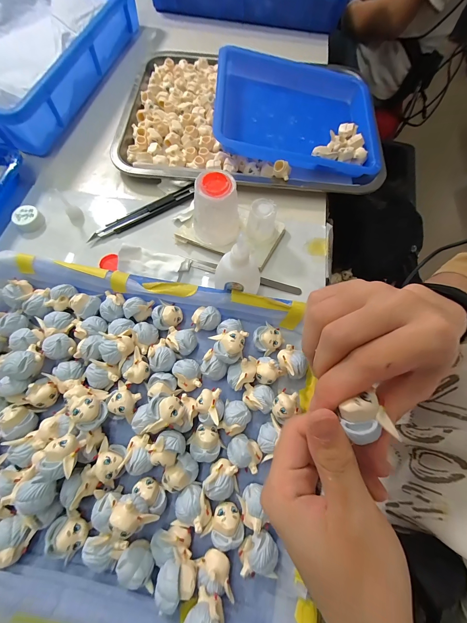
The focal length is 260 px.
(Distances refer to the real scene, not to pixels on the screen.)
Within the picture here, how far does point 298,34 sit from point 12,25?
48.6 cm

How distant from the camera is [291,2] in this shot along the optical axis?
1.436 feet

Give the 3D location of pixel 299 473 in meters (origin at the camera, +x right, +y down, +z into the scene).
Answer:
(0.035, 0.085, 0.136)

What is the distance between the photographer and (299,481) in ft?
0.440

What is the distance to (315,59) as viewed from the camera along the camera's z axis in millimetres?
478

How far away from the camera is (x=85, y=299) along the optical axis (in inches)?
9.86

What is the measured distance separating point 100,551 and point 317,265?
31.4cm

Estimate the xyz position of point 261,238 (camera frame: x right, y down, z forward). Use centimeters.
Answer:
(3.2, -8.3, 29.5)

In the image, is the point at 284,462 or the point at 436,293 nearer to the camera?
the point at 284,462

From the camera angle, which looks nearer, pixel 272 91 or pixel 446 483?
pixel 446 483

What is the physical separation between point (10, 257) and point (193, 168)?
0.222 m

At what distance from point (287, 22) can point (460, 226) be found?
1.257 m

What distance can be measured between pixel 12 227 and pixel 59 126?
0.161 meters

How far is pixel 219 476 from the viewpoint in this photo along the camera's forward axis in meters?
0.200

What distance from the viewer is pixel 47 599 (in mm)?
167

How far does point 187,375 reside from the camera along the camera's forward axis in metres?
0.226

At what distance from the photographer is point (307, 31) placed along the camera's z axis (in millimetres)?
474

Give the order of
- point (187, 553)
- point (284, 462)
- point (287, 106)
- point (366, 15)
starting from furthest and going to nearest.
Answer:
1. point (366, 15)
2. point (287, 106)
3. point (187, 553)
4. point (284, 462)

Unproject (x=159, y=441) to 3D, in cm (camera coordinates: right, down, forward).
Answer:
(-5.7, 10.0, 19.9)

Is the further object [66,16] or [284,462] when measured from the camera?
[66,16]

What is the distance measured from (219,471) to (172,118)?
0.425m

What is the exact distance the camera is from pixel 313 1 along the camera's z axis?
435 millimetres

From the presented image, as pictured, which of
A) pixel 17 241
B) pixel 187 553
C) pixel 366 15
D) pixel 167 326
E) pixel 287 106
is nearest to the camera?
pixel 187 553
